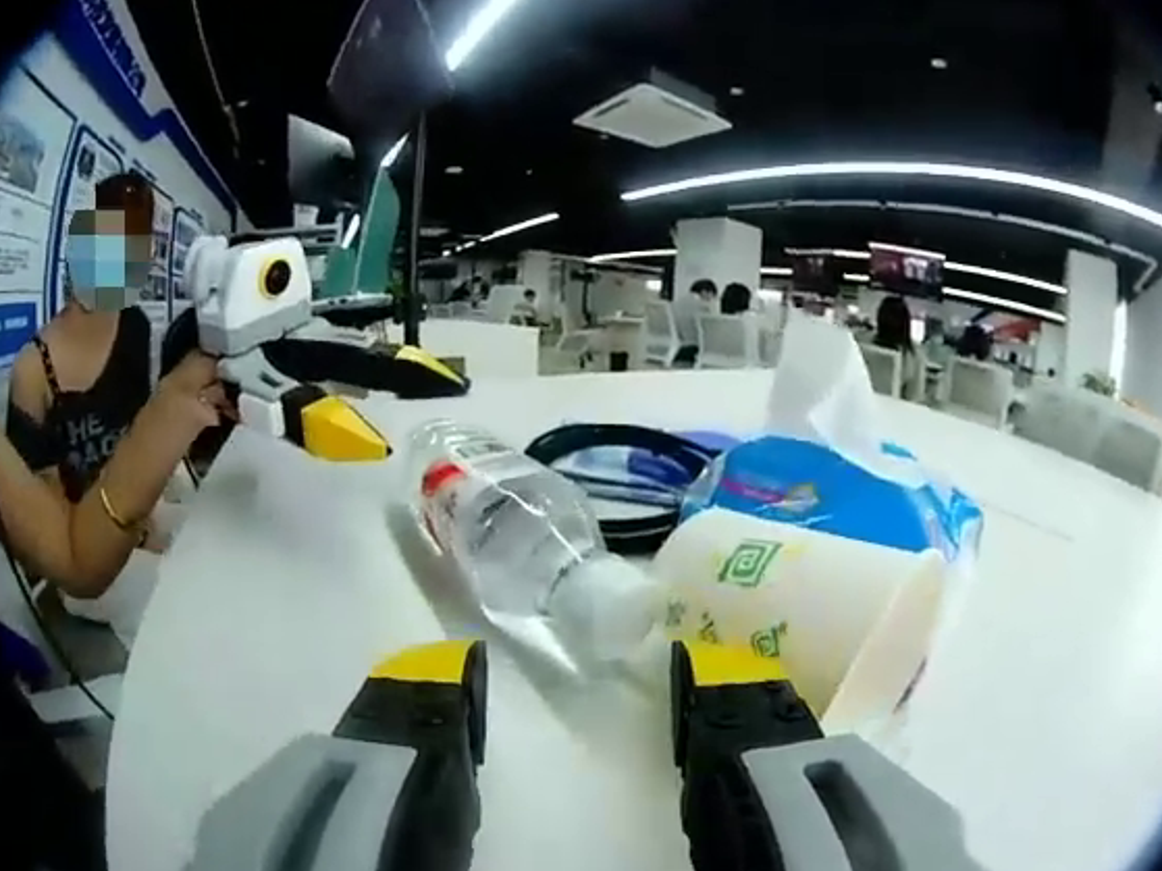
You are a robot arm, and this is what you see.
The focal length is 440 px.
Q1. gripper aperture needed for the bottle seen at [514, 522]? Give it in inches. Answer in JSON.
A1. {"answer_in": 2.3}

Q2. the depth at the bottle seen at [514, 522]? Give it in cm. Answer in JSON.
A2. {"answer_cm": 16.2}

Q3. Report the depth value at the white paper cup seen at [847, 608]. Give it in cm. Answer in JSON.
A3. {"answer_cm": 8.6}

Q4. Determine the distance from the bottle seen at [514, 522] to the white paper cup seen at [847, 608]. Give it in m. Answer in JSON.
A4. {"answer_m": 0.116}

